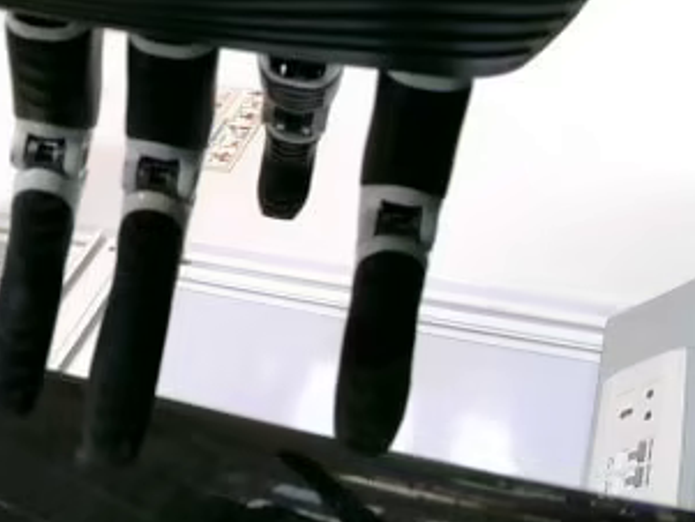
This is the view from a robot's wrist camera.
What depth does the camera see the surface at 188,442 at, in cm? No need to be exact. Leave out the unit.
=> 17
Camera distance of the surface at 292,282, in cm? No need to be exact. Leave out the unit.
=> 76
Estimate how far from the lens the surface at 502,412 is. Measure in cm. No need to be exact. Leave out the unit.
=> 69
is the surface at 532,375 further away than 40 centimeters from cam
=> yep
